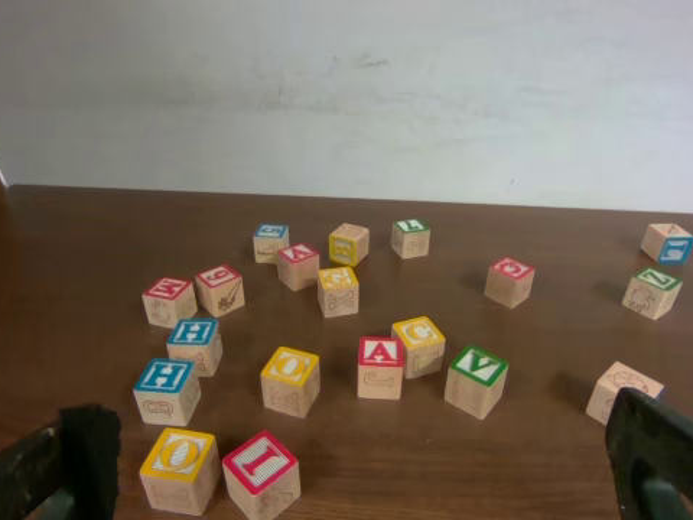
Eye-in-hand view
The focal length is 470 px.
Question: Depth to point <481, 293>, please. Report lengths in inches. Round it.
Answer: 17

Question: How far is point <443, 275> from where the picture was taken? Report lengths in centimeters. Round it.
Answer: 47

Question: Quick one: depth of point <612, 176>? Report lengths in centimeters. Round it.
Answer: 58

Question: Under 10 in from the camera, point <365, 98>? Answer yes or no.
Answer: No

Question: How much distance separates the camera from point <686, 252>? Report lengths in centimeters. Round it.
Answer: 48

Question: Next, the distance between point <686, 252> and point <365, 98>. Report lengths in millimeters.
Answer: 386

